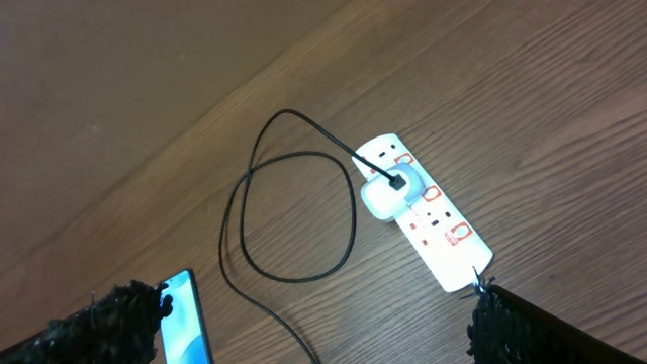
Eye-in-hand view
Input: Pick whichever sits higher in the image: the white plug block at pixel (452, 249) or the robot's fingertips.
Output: The white plug block at pixel (452, 249).
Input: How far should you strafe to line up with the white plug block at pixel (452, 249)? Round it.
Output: 0.14 metres to the right.
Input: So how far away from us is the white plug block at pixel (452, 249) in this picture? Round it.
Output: 0.36 metres.
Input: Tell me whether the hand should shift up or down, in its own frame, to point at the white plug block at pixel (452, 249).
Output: Down.
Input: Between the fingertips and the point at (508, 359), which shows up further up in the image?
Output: The fingertips.
